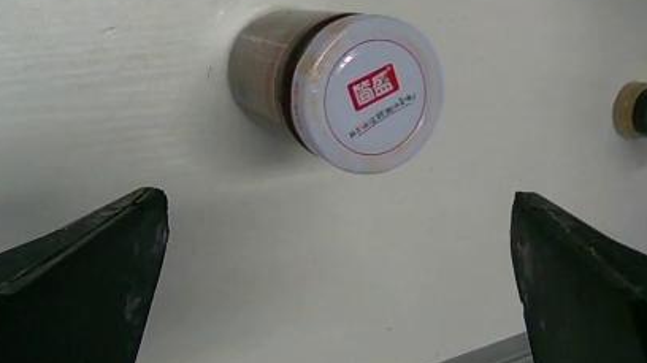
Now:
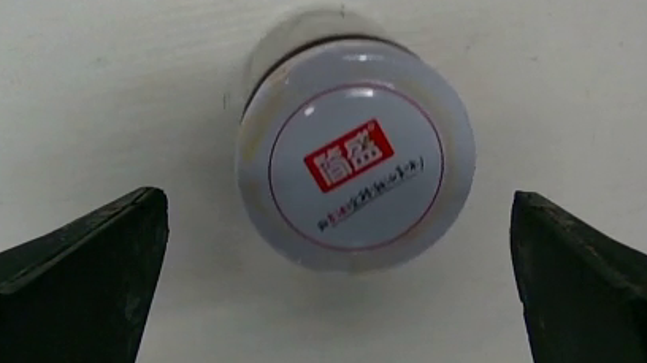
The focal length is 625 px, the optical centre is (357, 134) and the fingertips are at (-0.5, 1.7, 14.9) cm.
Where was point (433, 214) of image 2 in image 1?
[416, 134]
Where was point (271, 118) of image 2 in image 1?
[332, 55]
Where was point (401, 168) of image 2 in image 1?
[402, 99]
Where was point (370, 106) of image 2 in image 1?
[388, 55]
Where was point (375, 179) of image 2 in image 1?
[386, 105]
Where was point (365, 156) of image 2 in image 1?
[383, 88]
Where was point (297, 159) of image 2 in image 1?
[343, 86]
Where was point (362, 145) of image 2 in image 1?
[382, 80]
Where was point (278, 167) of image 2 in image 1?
[330, 90]
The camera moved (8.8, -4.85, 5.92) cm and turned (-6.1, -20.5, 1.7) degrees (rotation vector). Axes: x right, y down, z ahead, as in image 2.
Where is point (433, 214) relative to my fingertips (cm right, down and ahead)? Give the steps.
Same point in image 1: (416, 134)
Lens distortion: small
With the camera's turn undone = (416, 134) rotated by (6.1, 20.5, -1.7) degrees = (661, 57)
Parallax in x = 661 - 433 = 228 px
Pixels from centre = 661 - 357 = 304 px
Depth = (focal length * move right - pixels from centre * move ahead) / parallax = (625 * 8.8 - 304 * 5.92) / 228 = (5500 - 1799.68) / 228 = 3700.32 / 228 = 16.2 cm
Right of the camera = (x - centre x) * depth / focal length = (433 - 357) * 16.2 / 625 = 2.0 cm
Down from the camera = (y - centre y) * depth / focal length = (214 - 134) * 16.2 / 625 = 2.1 cm
Offset = (right, down, depth) - fingertips = (2.0, 2.1, 16.2) - (-0.5, 1.7, 14.9) = (2.5, 0.4, 1.3) cm
If I closed now, would that point be between the fingertips? maybe
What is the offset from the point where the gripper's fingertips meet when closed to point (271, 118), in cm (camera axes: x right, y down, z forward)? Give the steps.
Same point in image 1: (332, 55)
Lens distortion: small
With the camera's turn undone = (332, 55) rotated by (6.1, 20.5, -1.7) degrees = (561, -23)
Parallax in x = 561 - 271 = 290 px
Pixels from centre = 561 - 357 = 204 px
Depth = (focal length * move right - pixels from centre * move ahead) / parallax = (625 * 8.8 - 204 * 5.92) / 290 = (5500 - 1207.68) / 290 = 4292.32 / 290 = 14.8 cm
Right of the camera = (x - centre x) * depth / focal length = (271 - 357) * 14.8 / 625 = -2.0 cm
Down from the camera = (y - centre y) * depth / focal length = (118 - 134) * 14.8 / 625 = -0.4 cm
Offset = (right, down, depth) - fingertips = (-2.0, -0.4, 14.8) - (-0.5, 1.7, 14.9) = (-1.5, -2.1, -0.1) cm
If I closed now, would that point be between the fingertips? maybe
